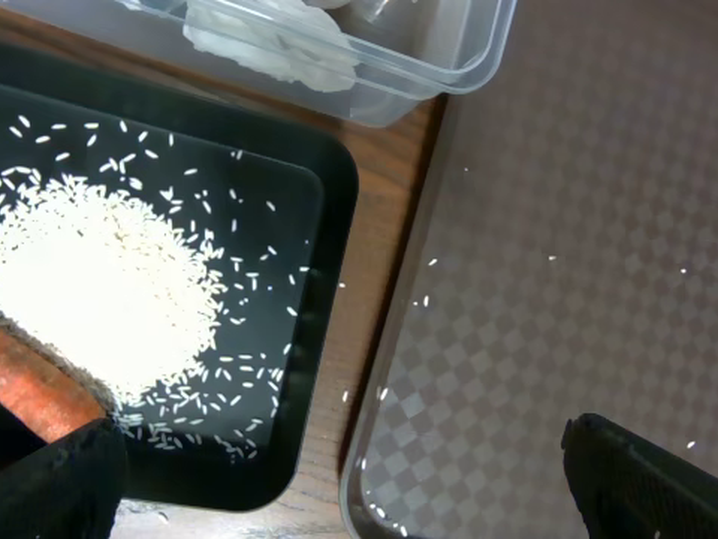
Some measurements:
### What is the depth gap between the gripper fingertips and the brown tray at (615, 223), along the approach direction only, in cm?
23.0 cm.

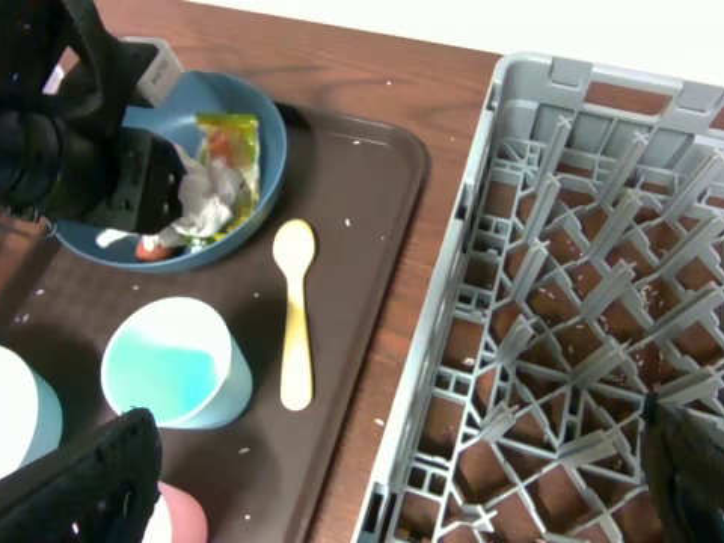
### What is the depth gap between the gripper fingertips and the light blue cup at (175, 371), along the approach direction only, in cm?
19.5 cm.

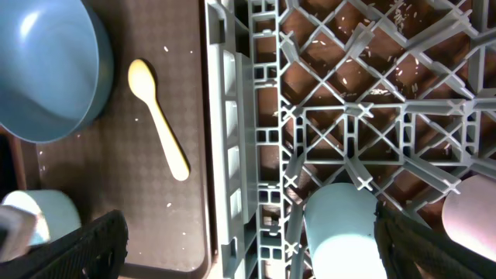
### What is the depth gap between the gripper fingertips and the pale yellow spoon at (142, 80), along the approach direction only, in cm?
23.9 cm.

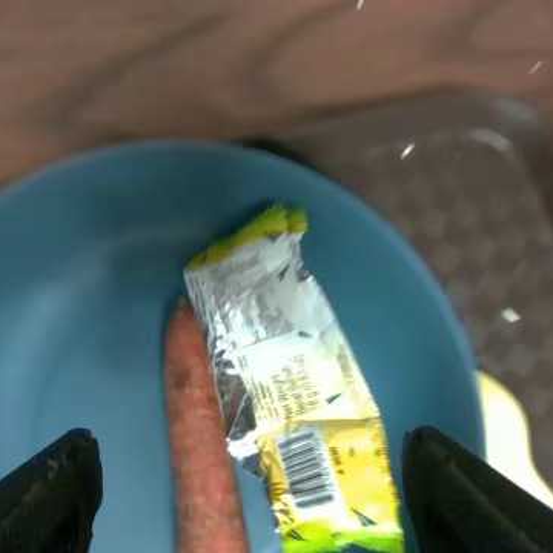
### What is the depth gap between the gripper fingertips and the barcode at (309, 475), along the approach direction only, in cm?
5.6 cm.

